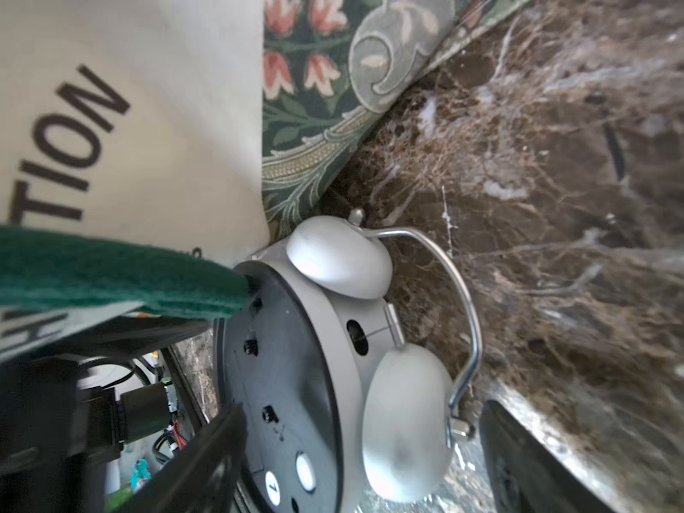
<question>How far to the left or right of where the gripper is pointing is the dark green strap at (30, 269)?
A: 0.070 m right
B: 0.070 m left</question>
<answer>B</answer>
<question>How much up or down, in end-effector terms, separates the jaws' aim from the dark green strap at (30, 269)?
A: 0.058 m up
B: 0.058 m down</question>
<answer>A</answer>
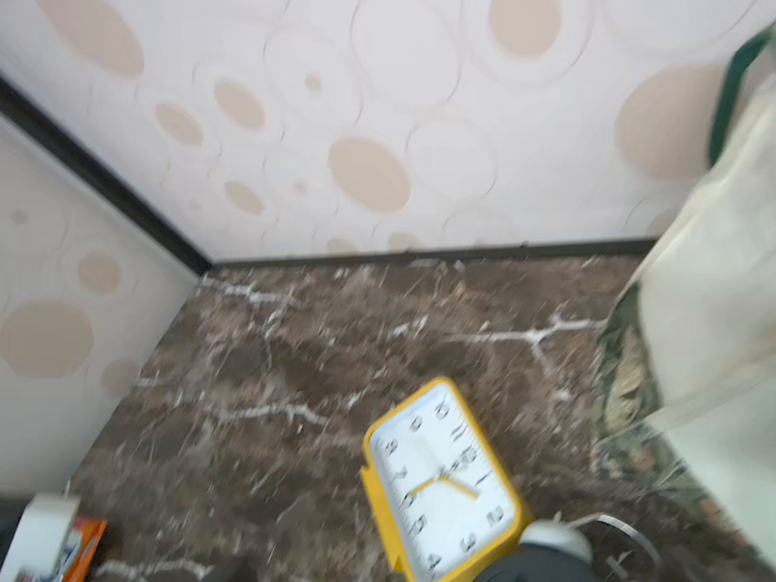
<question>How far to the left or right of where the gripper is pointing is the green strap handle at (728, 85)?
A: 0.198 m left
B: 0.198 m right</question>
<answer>B</answer>
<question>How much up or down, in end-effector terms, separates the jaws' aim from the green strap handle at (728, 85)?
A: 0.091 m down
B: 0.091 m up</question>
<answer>B</answer>
